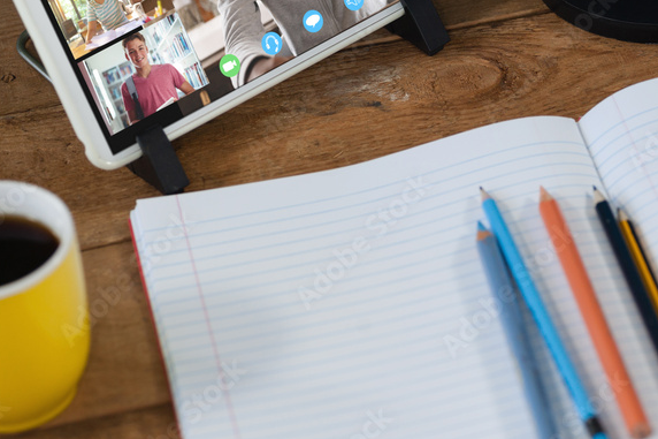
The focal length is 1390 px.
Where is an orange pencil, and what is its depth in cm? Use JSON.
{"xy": [593, 318], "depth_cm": 66.6}
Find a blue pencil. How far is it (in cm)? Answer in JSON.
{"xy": [544, 323], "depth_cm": 66.4}
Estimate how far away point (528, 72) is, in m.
0.832
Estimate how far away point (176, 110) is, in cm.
78.3
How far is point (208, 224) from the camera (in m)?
0.728
